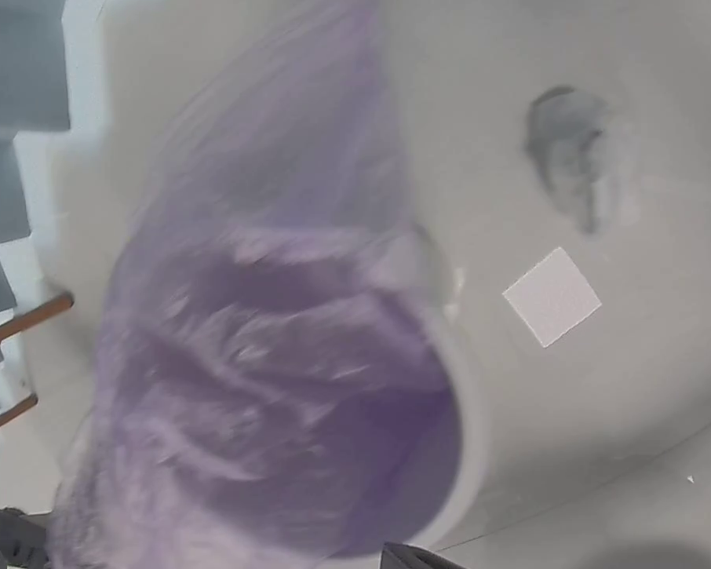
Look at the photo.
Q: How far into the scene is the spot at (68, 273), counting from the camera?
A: Approx. 53.5 cm
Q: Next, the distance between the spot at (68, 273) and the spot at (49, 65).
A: Approx. 31.9 cm
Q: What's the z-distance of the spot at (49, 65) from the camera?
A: Approx. 36.6 cm
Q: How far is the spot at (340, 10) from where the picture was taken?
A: Approx. 36.7 cm
